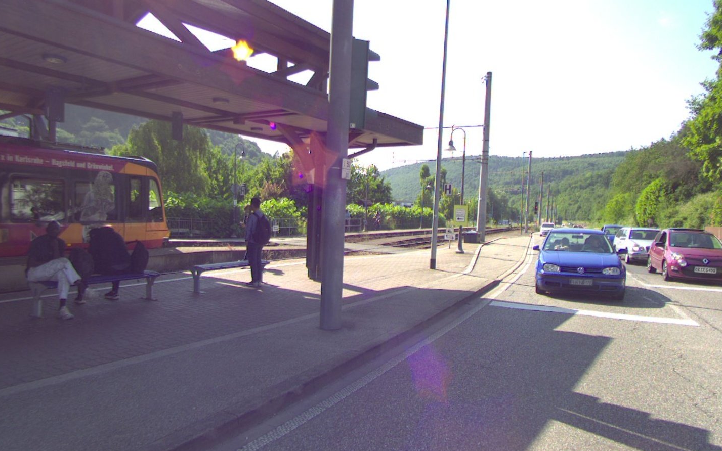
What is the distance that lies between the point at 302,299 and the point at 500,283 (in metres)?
5.77

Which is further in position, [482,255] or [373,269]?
[482,255]

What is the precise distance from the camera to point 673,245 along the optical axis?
15.0 m

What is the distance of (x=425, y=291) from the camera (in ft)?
32.2

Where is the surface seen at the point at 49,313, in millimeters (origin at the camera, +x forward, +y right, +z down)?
(6430, -4148, 1133)

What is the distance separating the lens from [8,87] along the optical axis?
6.92 m

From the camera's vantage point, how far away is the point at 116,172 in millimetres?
15432

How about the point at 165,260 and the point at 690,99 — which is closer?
the point at 165,260

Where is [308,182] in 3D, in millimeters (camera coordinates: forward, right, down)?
(42859, -4549, -3509)

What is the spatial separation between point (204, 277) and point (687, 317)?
8718mm

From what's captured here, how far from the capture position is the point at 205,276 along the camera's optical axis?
34.7 feet

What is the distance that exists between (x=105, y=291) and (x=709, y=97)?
3261 centimetres

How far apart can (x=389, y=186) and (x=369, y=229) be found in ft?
121

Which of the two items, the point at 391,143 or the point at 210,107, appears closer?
the point at 210,107

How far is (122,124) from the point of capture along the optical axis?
6941mm

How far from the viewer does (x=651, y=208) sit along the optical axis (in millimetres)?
64406

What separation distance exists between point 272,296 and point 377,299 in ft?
5.98

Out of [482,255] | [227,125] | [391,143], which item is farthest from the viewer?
[482,255]

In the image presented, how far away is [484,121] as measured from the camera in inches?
1313

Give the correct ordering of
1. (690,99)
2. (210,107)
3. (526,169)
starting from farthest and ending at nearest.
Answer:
(526,169) > (690,99) > (210,107)

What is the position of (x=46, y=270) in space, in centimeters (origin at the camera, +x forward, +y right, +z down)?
(639, -417, 57)

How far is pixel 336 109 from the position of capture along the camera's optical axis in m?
6.23

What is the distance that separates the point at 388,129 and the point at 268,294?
419 cm
